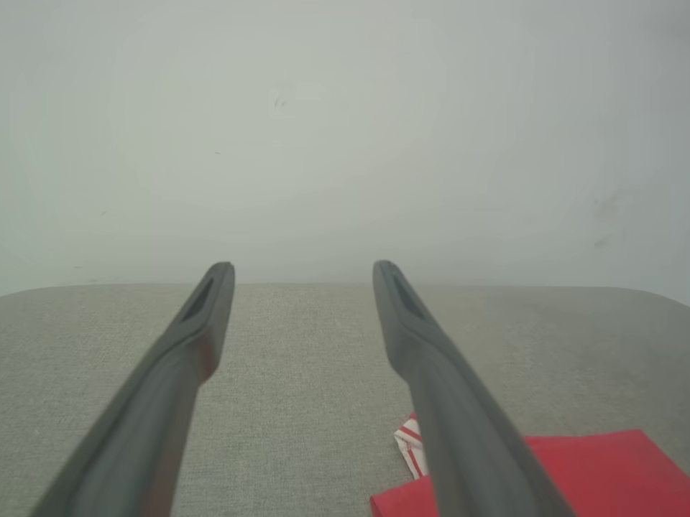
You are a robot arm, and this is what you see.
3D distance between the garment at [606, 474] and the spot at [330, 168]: 22 in
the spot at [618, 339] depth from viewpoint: 18 in
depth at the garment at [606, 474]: 11 in
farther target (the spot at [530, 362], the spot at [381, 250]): The spot at [381, 250]
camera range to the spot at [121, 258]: 26 in
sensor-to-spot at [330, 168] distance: 26 in
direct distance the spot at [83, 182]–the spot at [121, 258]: 6 in
